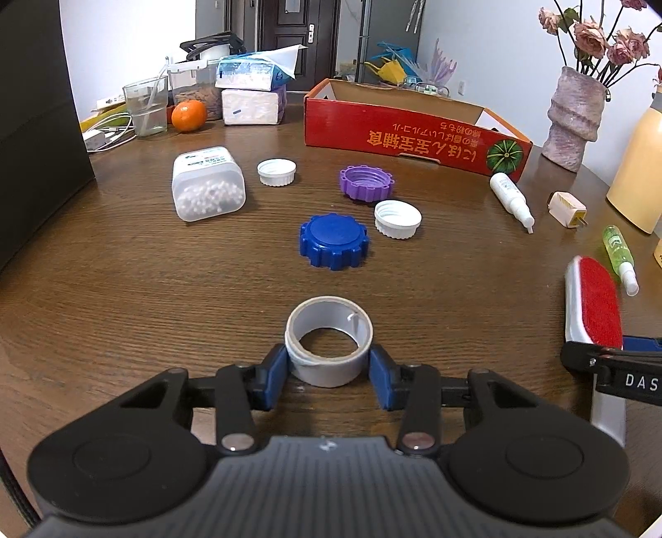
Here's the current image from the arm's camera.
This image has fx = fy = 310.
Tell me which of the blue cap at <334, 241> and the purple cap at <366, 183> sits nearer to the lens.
blue cap

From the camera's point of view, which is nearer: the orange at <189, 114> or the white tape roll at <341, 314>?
white tape roll

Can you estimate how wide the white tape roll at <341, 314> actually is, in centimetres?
4.1

